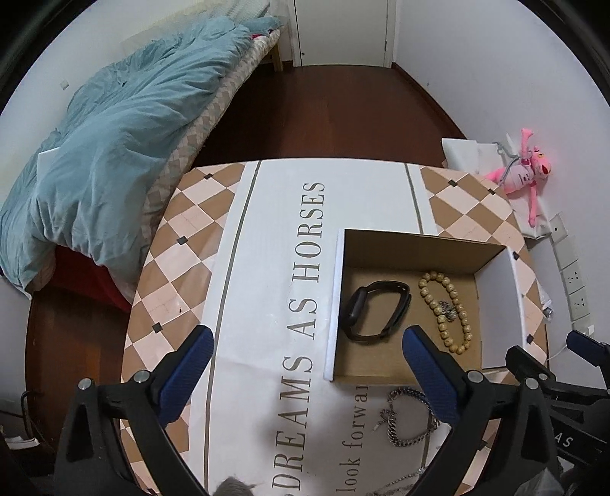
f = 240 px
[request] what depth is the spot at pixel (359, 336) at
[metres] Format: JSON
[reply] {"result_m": 0.204}
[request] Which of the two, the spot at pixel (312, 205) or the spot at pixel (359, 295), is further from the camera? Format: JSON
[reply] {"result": "spot at pixel (312, 205)"}
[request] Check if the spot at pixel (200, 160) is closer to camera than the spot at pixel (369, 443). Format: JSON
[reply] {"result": false}
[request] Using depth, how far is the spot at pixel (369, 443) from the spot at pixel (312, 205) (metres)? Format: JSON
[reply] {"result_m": 0.280}
